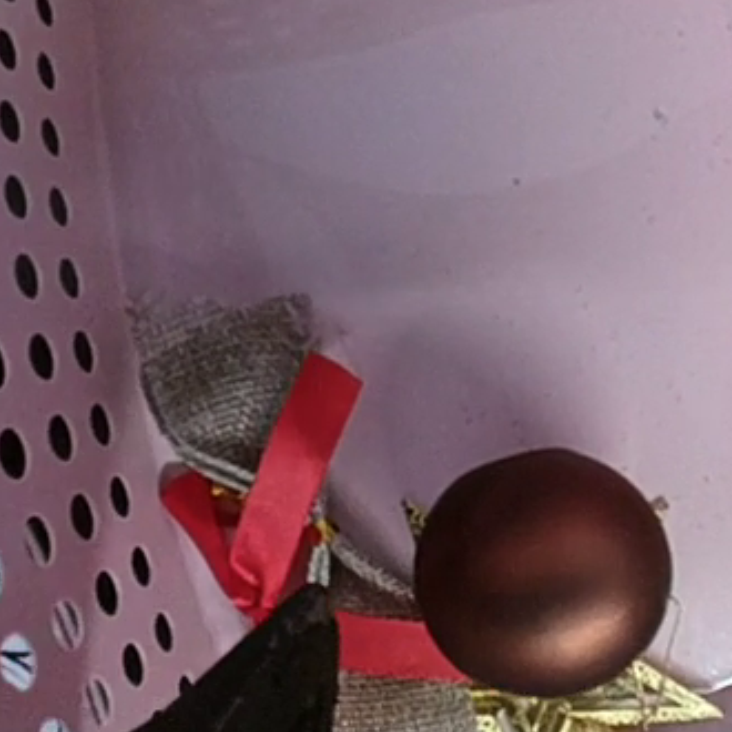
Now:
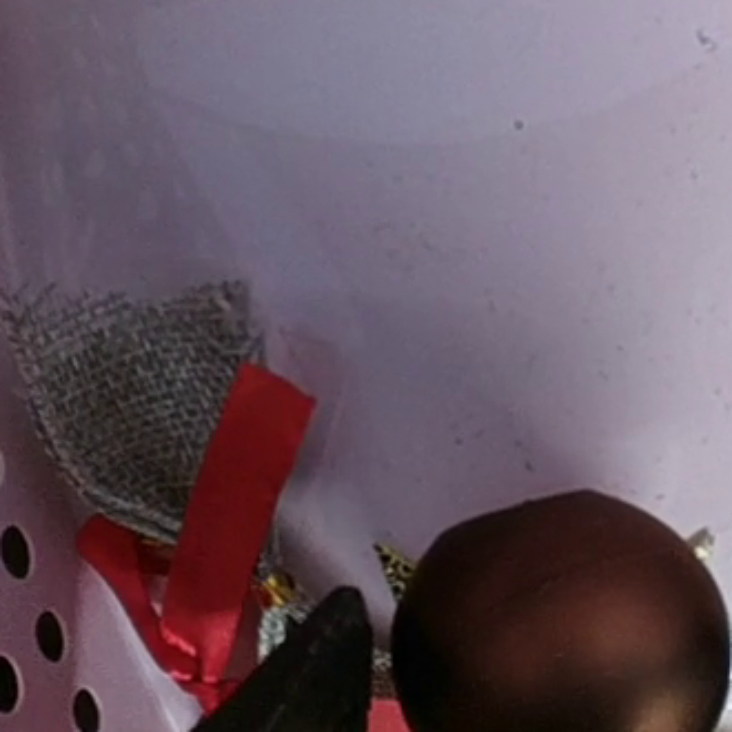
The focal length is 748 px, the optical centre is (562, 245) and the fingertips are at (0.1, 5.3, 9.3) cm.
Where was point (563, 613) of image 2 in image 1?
[538, 527]
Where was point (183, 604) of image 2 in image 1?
[251, 539]
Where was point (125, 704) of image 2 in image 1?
[190, 629]
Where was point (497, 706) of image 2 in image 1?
[484, 597]
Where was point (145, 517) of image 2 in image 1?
[226, 471]
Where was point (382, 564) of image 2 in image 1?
[407, 516]
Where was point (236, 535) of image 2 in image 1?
[296, 485]
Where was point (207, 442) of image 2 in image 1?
[277, 414]
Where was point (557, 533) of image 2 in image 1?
[539, 472]
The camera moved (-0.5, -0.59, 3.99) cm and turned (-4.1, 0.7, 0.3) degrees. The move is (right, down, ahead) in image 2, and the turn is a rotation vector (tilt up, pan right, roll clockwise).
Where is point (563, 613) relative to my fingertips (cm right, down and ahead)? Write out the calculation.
In image 1: (538, 527)
Lens distortion: too large to triangulate
Depth ~ 8.3 cm
Right of the camera ~ 0.0 cm
Down from the camera ~ 4.5 cm
Offset = (right, down, depth) - fingertips = (0.0, 4.5, 8.3) - (0.1, 5.3, 9.3) = (-0.1, -0.8, -1.0) cm
Between the fingers? maybe
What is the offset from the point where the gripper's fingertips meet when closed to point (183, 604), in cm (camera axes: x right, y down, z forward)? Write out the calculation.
In image 1: (251, 539)
Lens distortion: too large to triangulate
Depth ~ 9.8 cm
Right of the camera ~ -6.0 cm
Down from the camera ~ 5.7 cm
Offset = (right, down, depth) - fingertips = (-6.0, 5.7, 9.8) - (0.1, 5.3, 9.3) = (-6.1, 0.4, 0.5) cm
Between the fingers? no
